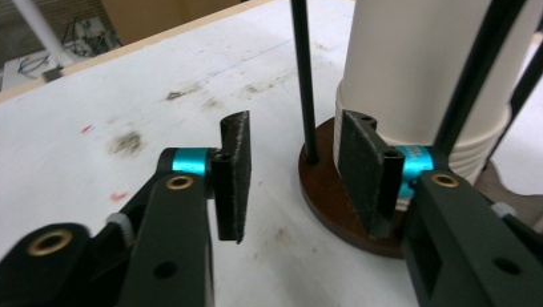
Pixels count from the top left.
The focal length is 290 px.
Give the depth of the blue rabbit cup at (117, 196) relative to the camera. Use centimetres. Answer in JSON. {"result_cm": null}
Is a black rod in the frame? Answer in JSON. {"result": true}
